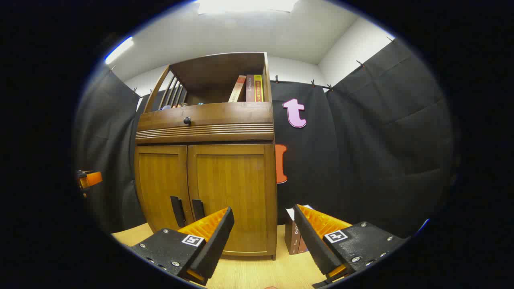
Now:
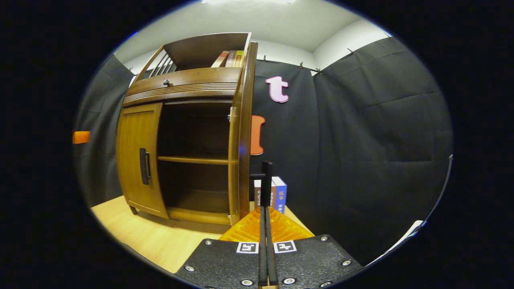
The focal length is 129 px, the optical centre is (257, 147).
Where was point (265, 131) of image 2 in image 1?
[287, 159]
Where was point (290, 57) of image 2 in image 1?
[299, 73]
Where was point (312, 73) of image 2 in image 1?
[324, 90]
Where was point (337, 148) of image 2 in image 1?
[357, 168]
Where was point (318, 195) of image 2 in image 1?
[341, 213]
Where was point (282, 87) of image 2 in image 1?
[299, 111]
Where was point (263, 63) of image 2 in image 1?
[276, 84]
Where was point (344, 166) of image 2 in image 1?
[365, 185]
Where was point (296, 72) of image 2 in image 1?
[309, 92]
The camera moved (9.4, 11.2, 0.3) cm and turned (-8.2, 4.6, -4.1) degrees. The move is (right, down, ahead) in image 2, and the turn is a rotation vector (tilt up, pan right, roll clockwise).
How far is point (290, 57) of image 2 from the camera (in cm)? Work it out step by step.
Same point in image 1: (299, 73)
Lens distortion: too large to triangulate
Depth by eye: about 167.6 cm
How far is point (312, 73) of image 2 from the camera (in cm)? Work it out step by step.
Same point in image 1: (324, 90)
Lens distortion: too large to triangulate
Depth by eye: about 114.6 cm
